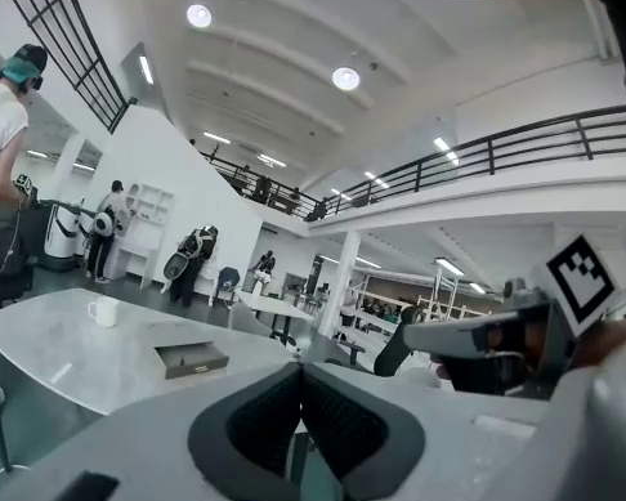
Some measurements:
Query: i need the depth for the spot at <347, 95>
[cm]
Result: 498.6
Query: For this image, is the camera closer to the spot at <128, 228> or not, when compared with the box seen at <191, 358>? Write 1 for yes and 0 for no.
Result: 0
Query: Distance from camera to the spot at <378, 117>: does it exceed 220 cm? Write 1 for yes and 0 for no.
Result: 1
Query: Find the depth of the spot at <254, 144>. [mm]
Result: 7948
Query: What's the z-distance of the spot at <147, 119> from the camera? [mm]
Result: 2966
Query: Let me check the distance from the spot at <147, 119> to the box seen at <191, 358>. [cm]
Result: 511.6
